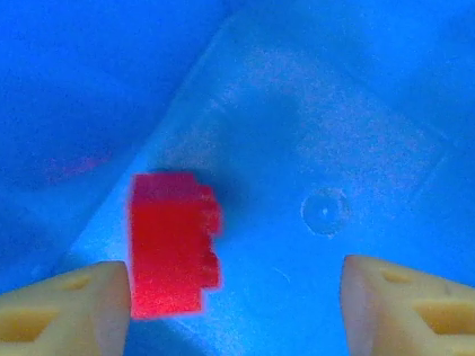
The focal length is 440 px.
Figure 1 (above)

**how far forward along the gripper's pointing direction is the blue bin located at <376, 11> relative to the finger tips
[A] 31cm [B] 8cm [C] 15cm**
B

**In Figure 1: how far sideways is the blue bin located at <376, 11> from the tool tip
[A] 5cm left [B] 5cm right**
B

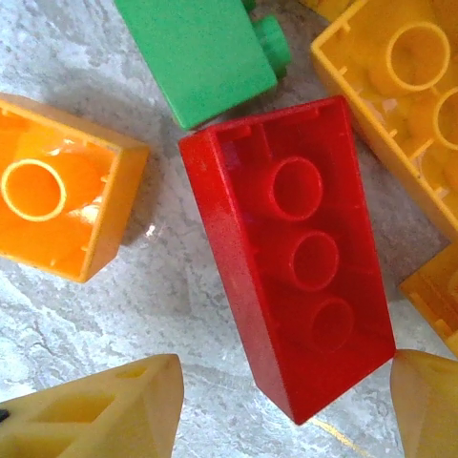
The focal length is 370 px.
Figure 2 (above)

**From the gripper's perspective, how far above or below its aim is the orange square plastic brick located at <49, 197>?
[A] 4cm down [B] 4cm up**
B

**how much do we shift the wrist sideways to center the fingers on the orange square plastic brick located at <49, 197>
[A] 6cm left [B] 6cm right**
A

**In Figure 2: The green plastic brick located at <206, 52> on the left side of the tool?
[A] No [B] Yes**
B

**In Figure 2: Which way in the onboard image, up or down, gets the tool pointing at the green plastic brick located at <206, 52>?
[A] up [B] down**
A

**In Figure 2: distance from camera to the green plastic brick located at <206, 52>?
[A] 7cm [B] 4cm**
A

